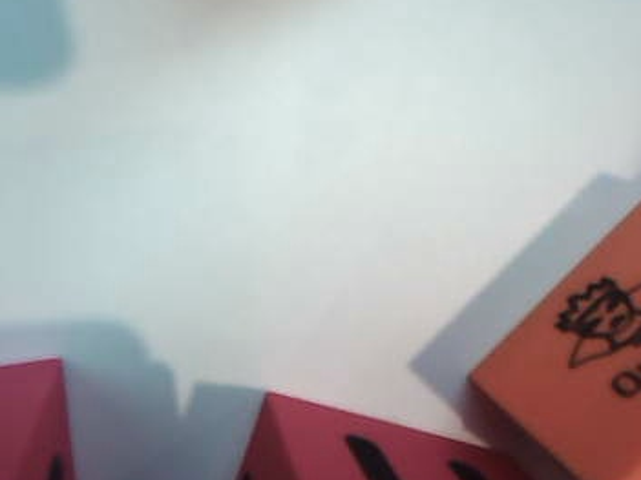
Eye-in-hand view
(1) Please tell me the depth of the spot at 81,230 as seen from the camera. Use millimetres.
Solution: 141 millimeters.
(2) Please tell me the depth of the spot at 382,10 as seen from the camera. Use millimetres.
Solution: 144 millimeters.
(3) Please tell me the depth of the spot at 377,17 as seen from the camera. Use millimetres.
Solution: 144 millimeters.
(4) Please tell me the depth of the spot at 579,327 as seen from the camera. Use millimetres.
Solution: 143 millimeters.
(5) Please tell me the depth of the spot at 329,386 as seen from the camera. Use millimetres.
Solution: 155 millimeters.
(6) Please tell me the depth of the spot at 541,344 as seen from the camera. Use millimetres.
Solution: 149 millimeters.
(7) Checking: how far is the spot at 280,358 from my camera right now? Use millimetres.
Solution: 152 millimeters.
